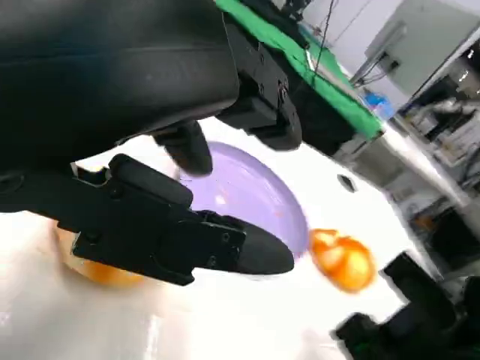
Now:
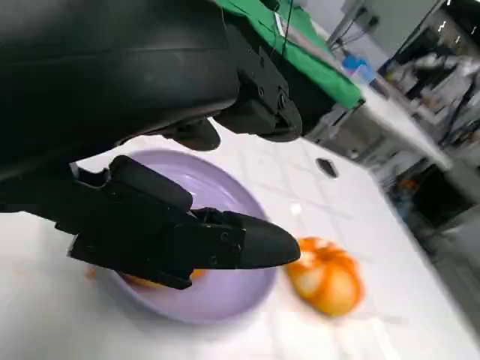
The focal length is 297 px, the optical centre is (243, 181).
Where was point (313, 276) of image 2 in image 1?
[333, 253]
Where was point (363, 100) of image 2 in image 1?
[382, 132]
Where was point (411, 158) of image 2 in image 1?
[428, 199]
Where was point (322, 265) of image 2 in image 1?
[340, 246]
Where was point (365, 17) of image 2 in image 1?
[387, 61]
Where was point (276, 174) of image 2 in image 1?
[303, 179]
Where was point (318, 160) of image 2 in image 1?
[339, 176]
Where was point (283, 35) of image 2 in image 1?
[312, 69]
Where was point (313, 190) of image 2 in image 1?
[333, 198]
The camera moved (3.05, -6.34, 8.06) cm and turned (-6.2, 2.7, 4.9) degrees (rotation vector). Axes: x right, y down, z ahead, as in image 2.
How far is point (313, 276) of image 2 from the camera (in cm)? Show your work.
In image 1: (333, 253)
Lens distortion: small
With the camera's turn undone = (333, 253) rotated by (6.2, -2.7, -4.9) degrees = (321, 212)
Shift in y = 212 - 276 = -64 px
Pixels from centre = 212 - 181 = 31 px
Depth = (focal length × move down - pixels from centre × move ahead) / shift = (297 × (-6.34) - 31 × 8.06) / (-64) = (-1882.98 - 249.86) / (-64) = -2132.84 / (-64) = 33.3 cm
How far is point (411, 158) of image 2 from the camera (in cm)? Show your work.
In image 1: (428, 199)
Lens distortion: small
With the camera's turn undone = (428, 199) rotated by (6.2, -2.7, -4.9) degrees = (409, 152)
Shift in y = 152 - 158 = -6 px, too small to triangulate
Depth ≈ 260.2 cm
